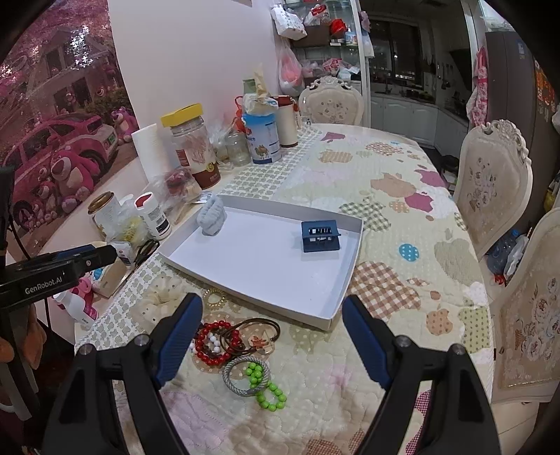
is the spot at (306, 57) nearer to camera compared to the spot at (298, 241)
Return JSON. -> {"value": false}
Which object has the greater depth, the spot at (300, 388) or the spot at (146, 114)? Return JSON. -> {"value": "spot at (146, 114)"}
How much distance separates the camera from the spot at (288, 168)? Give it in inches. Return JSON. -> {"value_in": 24.0}
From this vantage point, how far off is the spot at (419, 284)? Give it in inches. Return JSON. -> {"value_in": 10.8}
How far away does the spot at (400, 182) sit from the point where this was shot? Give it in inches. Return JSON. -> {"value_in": 19.0}
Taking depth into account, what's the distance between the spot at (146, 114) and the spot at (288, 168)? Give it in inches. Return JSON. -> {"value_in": 18.6}
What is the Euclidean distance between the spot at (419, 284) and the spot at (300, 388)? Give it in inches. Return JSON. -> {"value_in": 9.3}
